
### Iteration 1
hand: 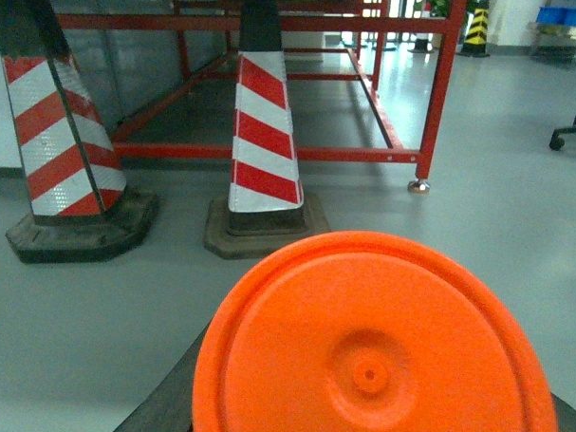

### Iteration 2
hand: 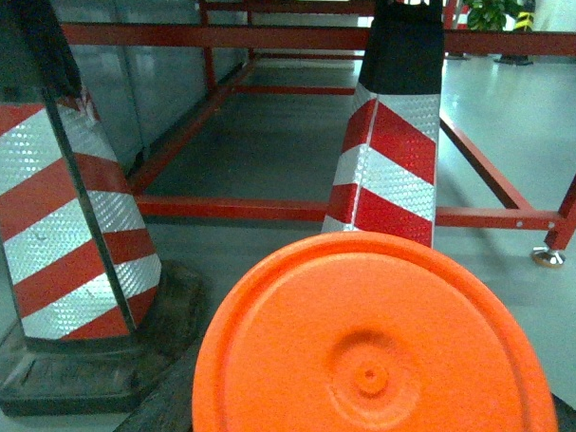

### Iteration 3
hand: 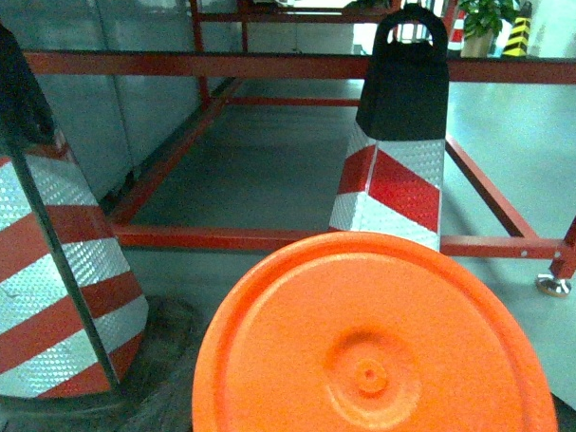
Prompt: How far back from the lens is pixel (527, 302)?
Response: approximately 0.944 m

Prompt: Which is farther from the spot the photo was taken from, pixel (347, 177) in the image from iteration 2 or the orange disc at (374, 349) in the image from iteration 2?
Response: pixel (347, 177) in the image from iteration 2

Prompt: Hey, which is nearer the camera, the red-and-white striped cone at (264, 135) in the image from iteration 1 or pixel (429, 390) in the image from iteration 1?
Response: pixel (429, 390) in the image from iteration 1

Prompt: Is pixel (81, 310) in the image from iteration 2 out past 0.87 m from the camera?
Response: no

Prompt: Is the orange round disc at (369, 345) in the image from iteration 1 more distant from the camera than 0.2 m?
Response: no

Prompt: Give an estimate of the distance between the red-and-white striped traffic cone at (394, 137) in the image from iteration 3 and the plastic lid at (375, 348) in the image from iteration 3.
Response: approximately 0.456 m

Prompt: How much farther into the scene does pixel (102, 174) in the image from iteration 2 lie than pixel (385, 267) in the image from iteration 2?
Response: approximately 0.552 m

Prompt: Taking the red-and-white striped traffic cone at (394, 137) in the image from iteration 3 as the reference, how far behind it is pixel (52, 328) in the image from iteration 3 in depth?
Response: approximately 0.081 m

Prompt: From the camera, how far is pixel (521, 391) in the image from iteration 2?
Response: approximately 0.060 m

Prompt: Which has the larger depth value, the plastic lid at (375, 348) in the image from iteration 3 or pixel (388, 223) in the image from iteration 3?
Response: pixel (388, 223) in the image from iteration 3

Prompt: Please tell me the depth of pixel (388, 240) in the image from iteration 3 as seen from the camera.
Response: approximately 0.066 m

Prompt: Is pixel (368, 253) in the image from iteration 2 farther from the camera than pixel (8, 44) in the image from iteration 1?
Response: no

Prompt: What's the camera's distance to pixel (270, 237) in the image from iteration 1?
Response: approximately 1.080 m

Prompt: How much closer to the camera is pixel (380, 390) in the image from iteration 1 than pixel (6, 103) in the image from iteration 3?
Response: 0.392 m

